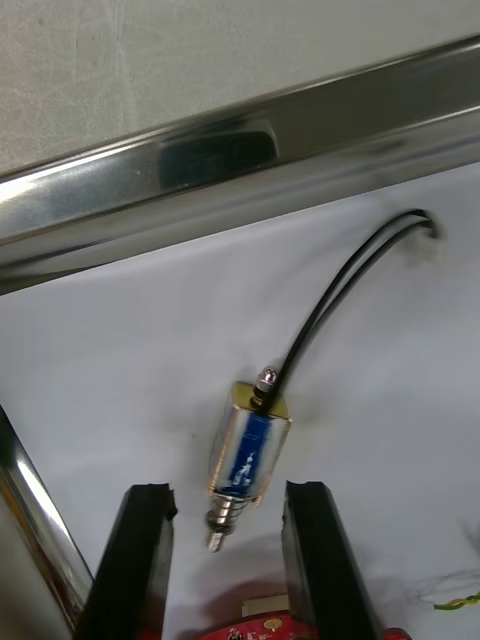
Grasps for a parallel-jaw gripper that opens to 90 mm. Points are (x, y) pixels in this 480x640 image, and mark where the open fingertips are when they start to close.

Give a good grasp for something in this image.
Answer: [[172, 450], [297, 477]]

